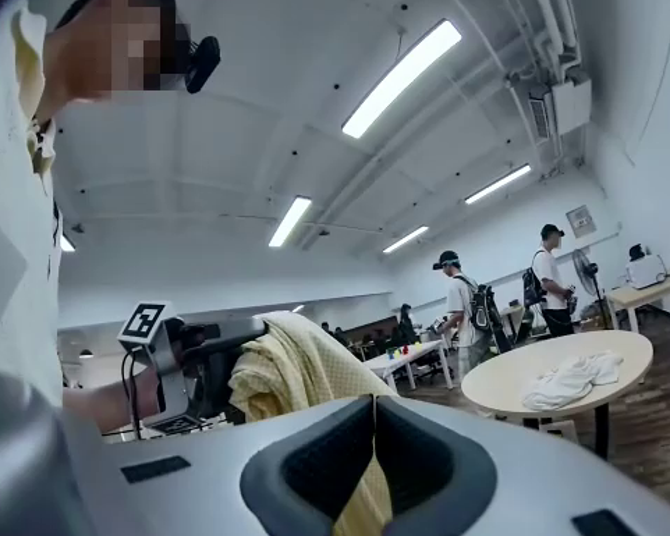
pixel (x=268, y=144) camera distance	2.96 m
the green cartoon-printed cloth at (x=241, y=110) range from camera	not in view
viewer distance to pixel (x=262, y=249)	5.06 m
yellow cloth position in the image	(x=294, y=358)
